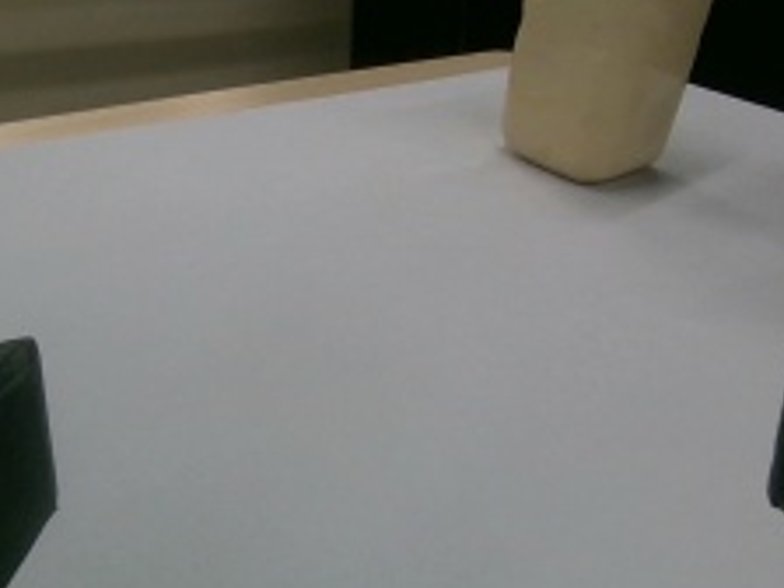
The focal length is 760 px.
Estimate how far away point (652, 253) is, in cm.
38.0
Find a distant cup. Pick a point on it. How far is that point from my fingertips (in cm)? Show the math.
Where the fingertips would meet: at (401, 365), depth ≈ 11.4 cm
Distant cup: at (607, 68), depth ≈ 40.5 cm
Ahead = object depth − fingertip depth = 40.5 − 11.4 = 29.1 cm
Right of the fingertips ≈ 13.5 cm
Down from the fingertips ≈ -14.0 cm
Total distance = √(ahead² + right² + down²) = √(29.1² + 13.5² + (-14.0)²) = 35.0 cm
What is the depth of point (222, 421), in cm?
25.3
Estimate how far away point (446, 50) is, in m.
1.566
